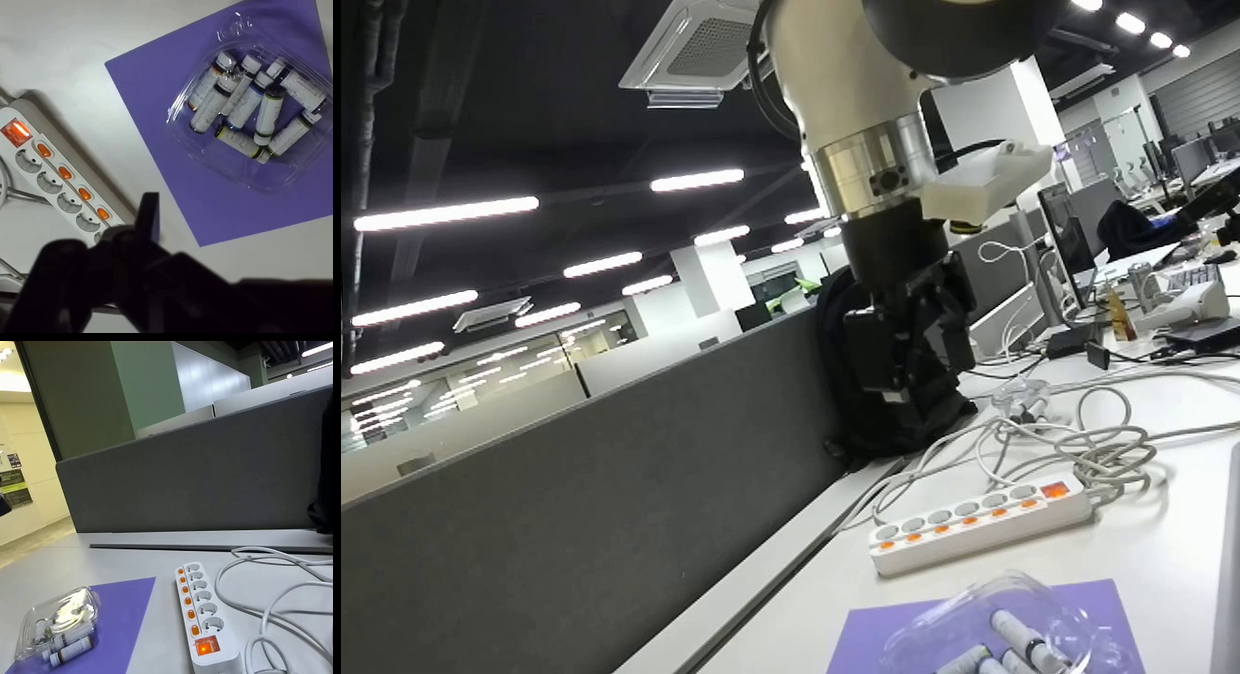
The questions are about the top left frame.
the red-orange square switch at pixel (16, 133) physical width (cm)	3.4
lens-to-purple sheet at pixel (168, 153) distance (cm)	49.5
